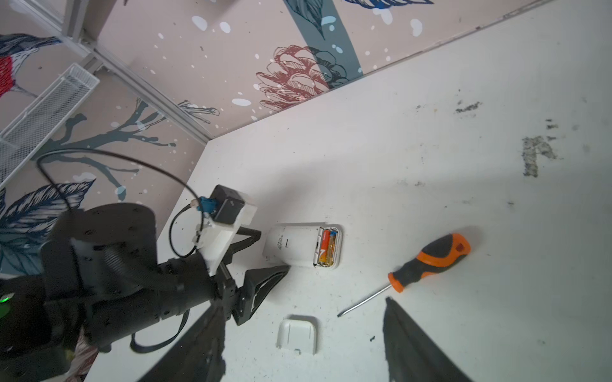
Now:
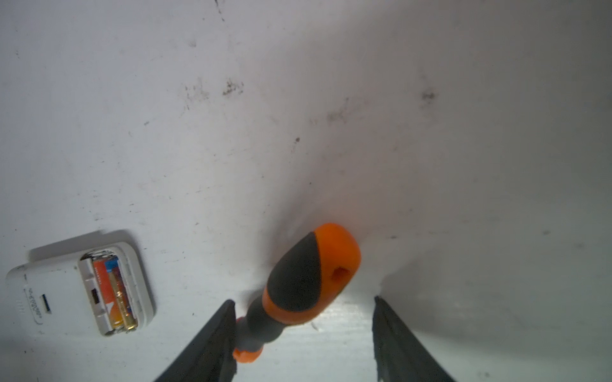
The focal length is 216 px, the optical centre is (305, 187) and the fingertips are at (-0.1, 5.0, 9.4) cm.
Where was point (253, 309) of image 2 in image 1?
[408, 262]
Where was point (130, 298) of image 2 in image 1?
[334, 251]
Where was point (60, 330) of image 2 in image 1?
[287, 256]
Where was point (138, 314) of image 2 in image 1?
[334, 260]
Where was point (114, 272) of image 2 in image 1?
[333, 237]
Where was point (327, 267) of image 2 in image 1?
[456, 243]
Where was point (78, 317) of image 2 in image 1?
[304, 251]
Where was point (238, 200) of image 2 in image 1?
[408, 224]
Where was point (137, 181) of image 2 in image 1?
[357, 206]
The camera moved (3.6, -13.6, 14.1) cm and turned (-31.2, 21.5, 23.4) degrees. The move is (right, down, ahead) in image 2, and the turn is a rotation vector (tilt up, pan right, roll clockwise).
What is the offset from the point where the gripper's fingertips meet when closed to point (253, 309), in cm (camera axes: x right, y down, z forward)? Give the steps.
Match in image 1: (408, 262)
Lens distortion: small
Without the rotation = (408, 262) rotated by (31.2, -21.5, -23.4) degrees = (316, 114)
Parallax in y = 114 - 309 = -195 px
Pixels from centre = 114 - 187 = -73 px
Depth = (focal length * move down - pixels from centre * move ahead) / parallax = (216 * (-13.6) - (-73) * 14.1) / (-195) = (-2937.6 - (-1029.3)) / (-195) = -1908.3 / (-195) = 9.8 cm
Right of the camera: about -2.3 cm
Down from the camera: about 5.2 cm
Offset = (right, down, depth) - fingertips = (-2.3, 5.2, 9.8) - (-0.1, 5.0, 9.4) = (-2.2, 0.2, 0.4) cm
Is that point where the fingertips would close? maybe
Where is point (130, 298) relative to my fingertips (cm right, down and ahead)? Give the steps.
Match in image 1: (334, 251)
Lens distortion: small
Without the rotation = (334, 251) rotated by (31.2, -21.5, -23.4) degrees = (251, 132)
Parallax in y = 132 - 298 = -166 px
Pixels from centre = 132 - 187 = -55 px
Depth = (focal length * move down - pixels from centre * move ahead) / parallax = (216 * (-13.6) - (-55) * 14.1) / (-166) = (-2937.6 - (-775.5)) / (-166) = -2162.1 / (-166) = 13.0 cm
Right of the camera: about -10.6 cm
Down from the camera: about 6.3 cm
Offset = (right, down, depth) - fingertips = (-10.6, 6.3, 13.0) - (-0.1, 5.0, 9.4) = (-10.5, 1.3, 3.6) cm
Is that point where the fingertips would close? no
